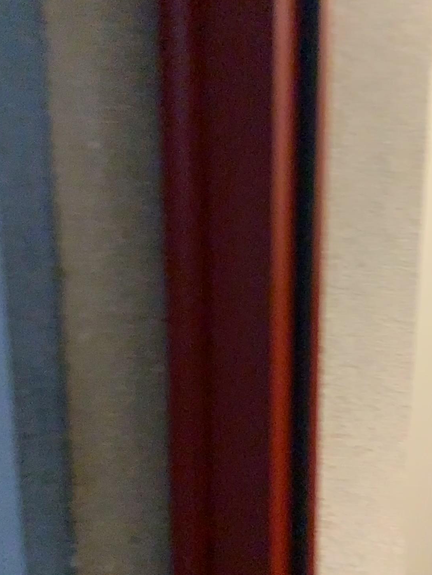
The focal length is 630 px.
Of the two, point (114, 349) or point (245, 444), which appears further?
point (245, 444)

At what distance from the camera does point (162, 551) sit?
0.54 metres

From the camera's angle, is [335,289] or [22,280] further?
[335,289]

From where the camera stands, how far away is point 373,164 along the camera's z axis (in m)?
0.67

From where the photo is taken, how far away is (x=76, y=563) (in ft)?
1.69

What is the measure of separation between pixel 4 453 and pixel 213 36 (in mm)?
405

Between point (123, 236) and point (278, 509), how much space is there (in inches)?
10.6

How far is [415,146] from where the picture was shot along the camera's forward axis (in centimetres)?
72

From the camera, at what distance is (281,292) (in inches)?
19.8

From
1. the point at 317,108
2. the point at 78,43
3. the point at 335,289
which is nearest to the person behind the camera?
the point at 78,43

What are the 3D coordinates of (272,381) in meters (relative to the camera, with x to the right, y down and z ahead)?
(0.05, 0.08, 0.52)

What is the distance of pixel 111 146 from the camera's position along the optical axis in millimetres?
447

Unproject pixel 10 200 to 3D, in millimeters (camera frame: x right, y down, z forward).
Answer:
(-150, -63, 464)

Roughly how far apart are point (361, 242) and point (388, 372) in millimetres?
171

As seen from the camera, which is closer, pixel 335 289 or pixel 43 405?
pixel 43 405

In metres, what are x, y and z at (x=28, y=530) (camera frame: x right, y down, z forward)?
(-0.15, 0.20, 0.51)

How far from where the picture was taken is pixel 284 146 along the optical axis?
486mm

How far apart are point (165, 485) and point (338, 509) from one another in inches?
10.2

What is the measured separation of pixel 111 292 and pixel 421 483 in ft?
4.32

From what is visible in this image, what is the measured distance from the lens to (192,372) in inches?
20.5

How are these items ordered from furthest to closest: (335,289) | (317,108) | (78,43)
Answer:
(335,289), (317,108), (78,43)

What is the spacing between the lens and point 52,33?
439 millimetres

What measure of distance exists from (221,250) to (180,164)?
0.07 metres
